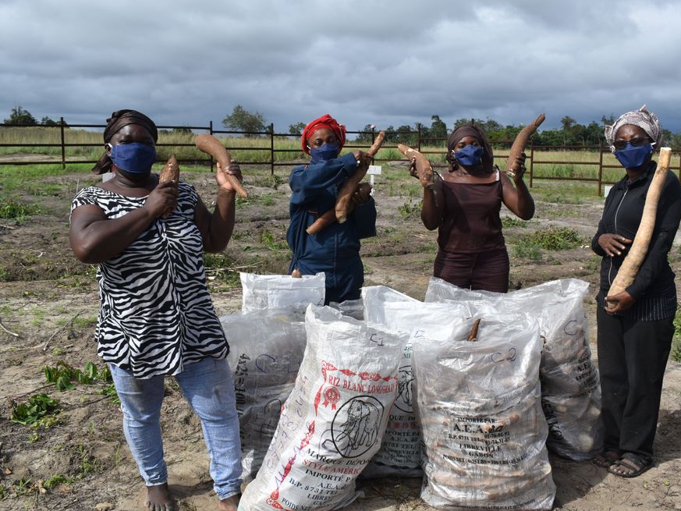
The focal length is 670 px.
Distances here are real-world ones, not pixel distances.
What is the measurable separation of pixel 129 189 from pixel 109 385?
1662 mm

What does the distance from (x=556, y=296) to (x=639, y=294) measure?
334 mm

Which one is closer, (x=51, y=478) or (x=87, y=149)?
(x=51, y=478)

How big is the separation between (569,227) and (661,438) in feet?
24.9

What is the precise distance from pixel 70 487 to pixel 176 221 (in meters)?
1.23

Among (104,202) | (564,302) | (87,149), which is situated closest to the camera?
(104,202)

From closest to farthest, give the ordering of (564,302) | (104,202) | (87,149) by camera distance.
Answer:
(104,202) < (564,302) < (87,149)

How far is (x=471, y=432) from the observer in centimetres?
242

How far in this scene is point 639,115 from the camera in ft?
8.96

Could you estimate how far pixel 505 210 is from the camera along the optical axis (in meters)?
12.4

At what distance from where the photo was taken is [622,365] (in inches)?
111

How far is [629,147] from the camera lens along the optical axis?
2.69 meters

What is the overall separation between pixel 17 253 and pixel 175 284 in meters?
5.54

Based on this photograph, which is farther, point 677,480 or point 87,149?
point 87,149

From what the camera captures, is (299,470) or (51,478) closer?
(299,470)

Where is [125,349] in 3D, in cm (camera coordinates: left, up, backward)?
(75, -33, -234)

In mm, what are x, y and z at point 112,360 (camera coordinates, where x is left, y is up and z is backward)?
(796, -366, -2352)

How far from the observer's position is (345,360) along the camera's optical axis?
2.32 metres

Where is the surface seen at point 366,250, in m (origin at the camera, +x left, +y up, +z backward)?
(-0.32, 0.07, -8.18)

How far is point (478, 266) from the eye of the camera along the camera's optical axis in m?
3.28

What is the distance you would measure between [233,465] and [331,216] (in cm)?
117

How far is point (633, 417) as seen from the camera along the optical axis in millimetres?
2774

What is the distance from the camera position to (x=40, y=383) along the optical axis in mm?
3737
